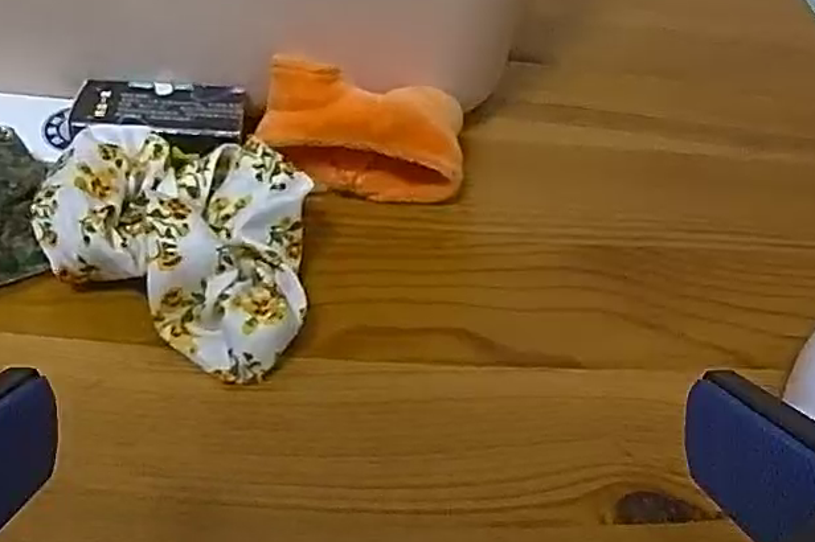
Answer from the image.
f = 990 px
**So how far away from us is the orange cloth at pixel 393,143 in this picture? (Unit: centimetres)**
28.9 centimetres.

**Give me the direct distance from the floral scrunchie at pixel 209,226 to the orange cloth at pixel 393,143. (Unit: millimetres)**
62 millimetres.

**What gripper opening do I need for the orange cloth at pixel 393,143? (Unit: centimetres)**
3.1 centimetres.

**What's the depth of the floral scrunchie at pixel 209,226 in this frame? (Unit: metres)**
0.257 metres.

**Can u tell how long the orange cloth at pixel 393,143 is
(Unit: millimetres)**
60 millimetres.

